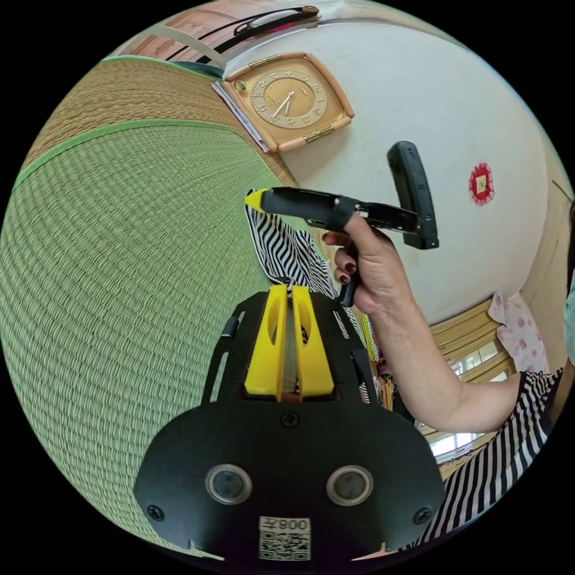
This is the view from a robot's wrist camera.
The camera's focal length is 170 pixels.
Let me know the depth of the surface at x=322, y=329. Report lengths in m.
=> 0.088
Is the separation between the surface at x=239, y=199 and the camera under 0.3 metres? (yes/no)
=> yes
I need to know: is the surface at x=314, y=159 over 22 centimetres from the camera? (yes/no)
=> yes
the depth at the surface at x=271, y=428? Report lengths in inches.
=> 1.7
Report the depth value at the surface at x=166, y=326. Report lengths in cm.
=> 8.5
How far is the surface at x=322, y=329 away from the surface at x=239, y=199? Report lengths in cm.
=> 19.2
